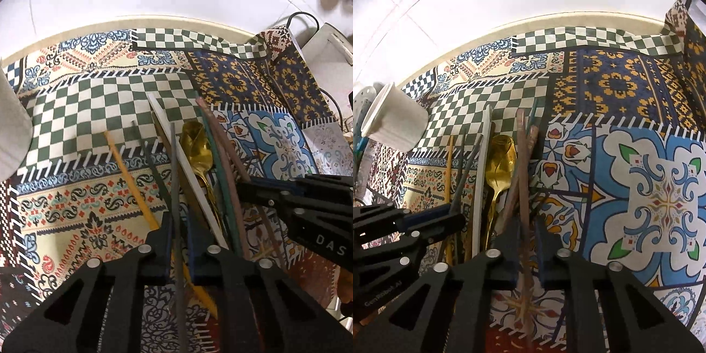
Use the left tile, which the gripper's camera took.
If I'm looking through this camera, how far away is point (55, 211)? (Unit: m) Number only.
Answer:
0.109
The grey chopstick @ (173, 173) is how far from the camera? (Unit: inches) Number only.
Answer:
5.0
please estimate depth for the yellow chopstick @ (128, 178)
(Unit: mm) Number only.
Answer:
132
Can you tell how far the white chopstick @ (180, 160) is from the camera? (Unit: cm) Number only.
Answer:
13.5
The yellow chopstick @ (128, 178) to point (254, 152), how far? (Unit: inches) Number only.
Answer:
5.3
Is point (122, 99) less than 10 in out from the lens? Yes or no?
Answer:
yes
